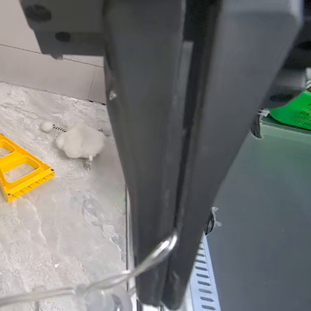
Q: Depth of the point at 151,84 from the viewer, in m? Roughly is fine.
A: 0.09 meters, roughly.
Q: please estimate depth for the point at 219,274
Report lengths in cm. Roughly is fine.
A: Its depth is about 52 centimeters.
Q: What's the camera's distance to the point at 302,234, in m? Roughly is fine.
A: I'd say 0.64 meters.
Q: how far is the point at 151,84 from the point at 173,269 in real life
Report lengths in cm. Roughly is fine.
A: approx 5 centimeters
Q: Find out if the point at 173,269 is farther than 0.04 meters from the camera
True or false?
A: True.
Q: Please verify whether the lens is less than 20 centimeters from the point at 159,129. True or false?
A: True.
